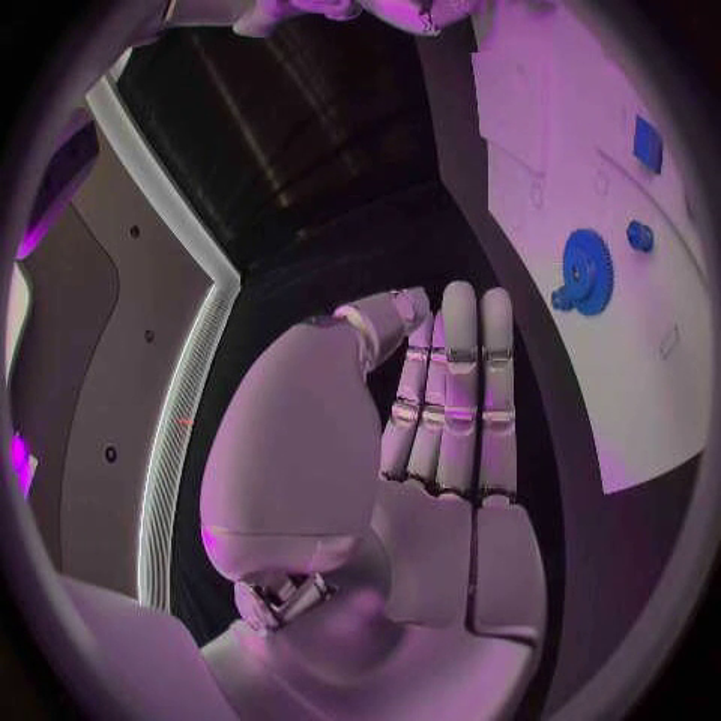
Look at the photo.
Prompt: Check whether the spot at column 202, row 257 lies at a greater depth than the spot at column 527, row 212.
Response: yes

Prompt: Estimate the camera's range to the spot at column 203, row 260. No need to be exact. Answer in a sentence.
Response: The distance between the lens and the spot at column 203, row 260 is 1.5 metres.

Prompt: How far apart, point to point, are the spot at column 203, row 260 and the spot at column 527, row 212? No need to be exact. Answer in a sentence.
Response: Between the spot at column 203, row 260 and the spot at column 527, row 212, the distance is 2.3 metres.

